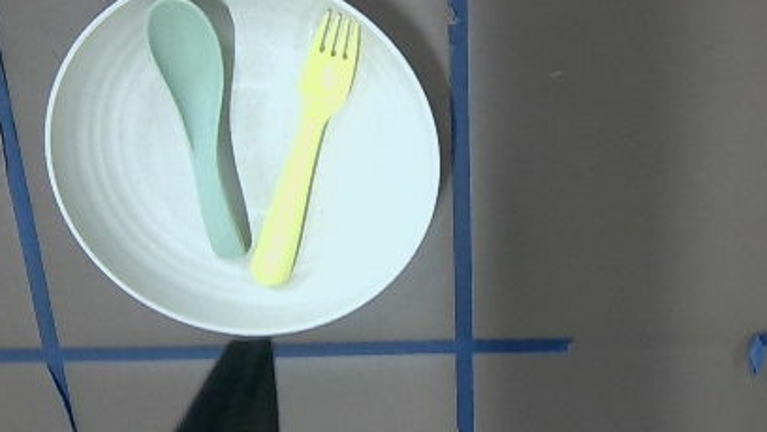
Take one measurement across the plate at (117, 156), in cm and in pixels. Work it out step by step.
Physical span: about 20.0 cm
Edges: (47, 152), (438, 152)
Apparent span = 438 - 47 = 391 px
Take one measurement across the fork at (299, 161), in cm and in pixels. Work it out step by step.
Physical span: about 15.2 cm
Edges: (261, 281), (346, 17)
Apparent span = sqrt((346 - 261)^2 + (281 - 17)^2) = 277 px
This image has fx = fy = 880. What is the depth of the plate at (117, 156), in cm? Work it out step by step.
Distance = focal length * physical span / apparent span = 880 * 20.0 / 391 = 45.0 cm
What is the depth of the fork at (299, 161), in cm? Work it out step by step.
Distance = focal length * physical span / apparent span = 880 * 15.2 / 277 = 48.3 cm
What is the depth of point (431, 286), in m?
0.497
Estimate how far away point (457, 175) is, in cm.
47.6
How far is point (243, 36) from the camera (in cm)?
44.9
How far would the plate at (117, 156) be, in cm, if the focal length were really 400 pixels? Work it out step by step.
Distance = focal length * physical span / apparent span = 400 * 20.0 / 391 = 20.5 cm
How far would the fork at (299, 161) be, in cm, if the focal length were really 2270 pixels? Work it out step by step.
Distance = focal length * physical span / apparent span = 2270 * 15.2 / 277 = 124.6 cm
